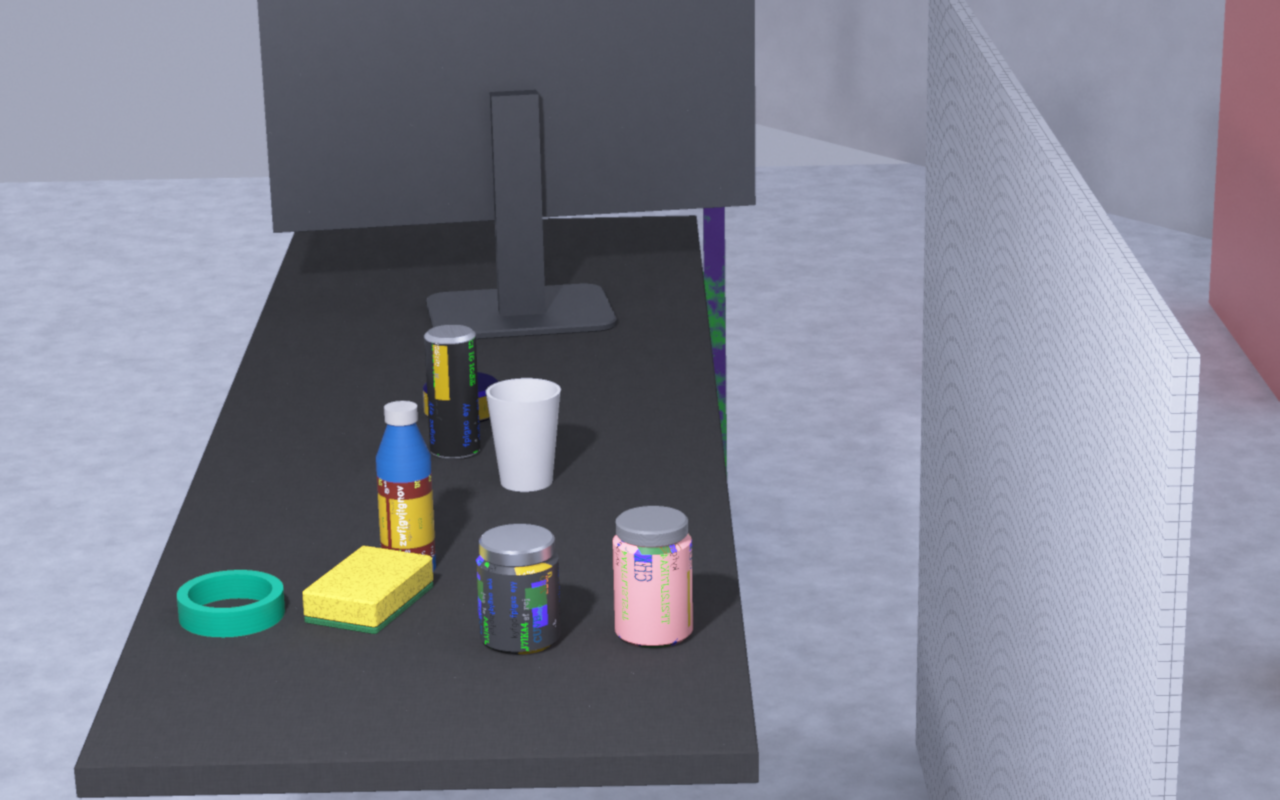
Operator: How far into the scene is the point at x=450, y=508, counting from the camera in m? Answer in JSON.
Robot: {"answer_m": 2.62}
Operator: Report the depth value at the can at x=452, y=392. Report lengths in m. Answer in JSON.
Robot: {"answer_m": 2.72}
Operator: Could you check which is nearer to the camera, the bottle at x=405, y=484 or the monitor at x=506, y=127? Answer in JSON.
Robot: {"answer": "bottle"}
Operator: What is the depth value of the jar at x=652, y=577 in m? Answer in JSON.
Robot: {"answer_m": 2.27}
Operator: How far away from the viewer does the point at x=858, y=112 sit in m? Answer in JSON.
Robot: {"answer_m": 7.24}
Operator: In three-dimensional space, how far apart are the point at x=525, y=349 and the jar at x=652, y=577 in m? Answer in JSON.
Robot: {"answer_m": 0.85}
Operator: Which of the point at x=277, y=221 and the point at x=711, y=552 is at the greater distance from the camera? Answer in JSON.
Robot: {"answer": "point at x=277, y=221"}
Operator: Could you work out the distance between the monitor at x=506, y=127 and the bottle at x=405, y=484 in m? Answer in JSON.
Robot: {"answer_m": 0.79}
